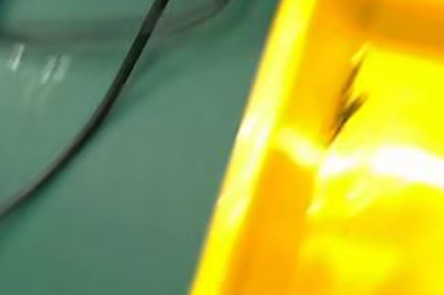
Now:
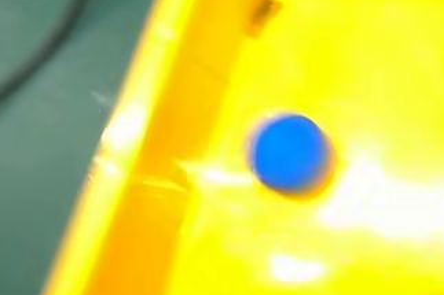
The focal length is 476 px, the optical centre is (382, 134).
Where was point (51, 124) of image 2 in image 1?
[86, 231]
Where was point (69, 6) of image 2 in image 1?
[102, 82]
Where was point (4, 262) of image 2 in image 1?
out of view
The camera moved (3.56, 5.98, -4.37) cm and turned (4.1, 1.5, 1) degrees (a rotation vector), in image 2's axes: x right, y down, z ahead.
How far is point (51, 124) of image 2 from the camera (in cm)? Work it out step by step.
Match in image 1: (86, 231)
Lens distortion: small
Corrected for the turn = (86, 231) rotated by (-4.1, -1.5, -1) degrees = (65, 275)
Shift in y = 275 - 124 = 151 px
Pixels from centre = 275 - 134 = 141 px
Depth = (focal length * move down - pixels from centre * move ahead) / shift = (476 * 5.98 - 141 * (-4.37)) / 151 = (2846.48 - (-616.17)) / 151 = 3462.65 / 151 = 22.9 cm
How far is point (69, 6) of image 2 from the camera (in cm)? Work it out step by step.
Match in image 1: (102, 82)
Lens distortion: small
Corrected for the turn = (102, 82) rotated by (-4.1, -1.5, -1) degrees = (86, 121)
Shift in y = 121 - 6 = 115 px
Pixels from centre = 121 - 134 = -13 px
Depth = (focal length * move down - pixels from centre * move ahead) / shift = (476 * 5.98 - (-13) * (-4.37)) / 115 = (2846.48 - 56.81) / 115 = 2789.67 / 115 = 24.3 cm
